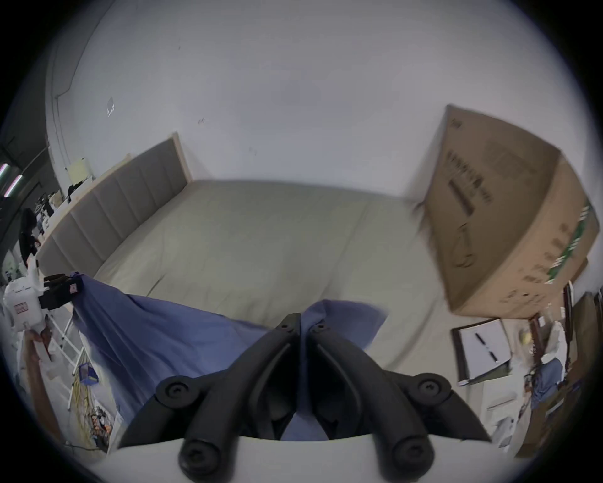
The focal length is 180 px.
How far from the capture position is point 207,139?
34.43 inches

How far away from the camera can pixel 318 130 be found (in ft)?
2.337

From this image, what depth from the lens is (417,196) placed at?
2.508 ft

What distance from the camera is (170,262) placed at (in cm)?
55.1

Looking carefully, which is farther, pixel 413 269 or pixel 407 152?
pixel 407 152

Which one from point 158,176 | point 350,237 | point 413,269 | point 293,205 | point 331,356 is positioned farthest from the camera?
point 158,176

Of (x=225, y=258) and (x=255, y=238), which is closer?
(x=225, y=258)

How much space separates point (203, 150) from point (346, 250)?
1.048 metres

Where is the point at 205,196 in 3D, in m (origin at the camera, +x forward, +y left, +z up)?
(0.897, 0.541, 0.258)

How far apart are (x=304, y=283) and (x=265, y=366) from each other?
426mm

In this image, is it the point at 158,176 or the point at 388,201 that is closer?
the point at 388,201

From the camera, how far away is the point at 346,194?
812mm

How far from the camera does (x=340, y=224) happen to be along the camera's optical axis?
0.655 m

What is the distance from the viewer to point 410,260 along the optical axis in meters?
0.518

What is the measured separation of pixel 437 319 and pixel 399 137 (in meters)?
0.713

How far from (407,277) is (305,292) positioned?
12.18 inches

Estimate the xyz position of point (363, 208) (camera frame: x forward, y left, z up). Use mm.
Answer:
(725, -267, 140)

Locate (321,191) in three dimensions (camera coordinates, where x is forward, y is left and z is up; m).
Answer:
(0.837, -0.096, 0.240)

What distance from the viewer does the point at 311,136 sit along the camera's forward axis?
74.0 cm

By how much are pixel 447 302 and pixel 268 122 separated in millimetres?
1029

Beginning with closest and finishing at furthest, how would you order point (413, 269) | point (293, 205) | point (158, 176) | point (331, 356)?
point (331, 356) → point (413, 269) → point (293, 205) → point (158, 176)

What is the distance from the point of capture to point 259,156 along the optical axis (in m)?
0.883

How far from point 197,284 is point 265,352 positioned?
1.716 feet
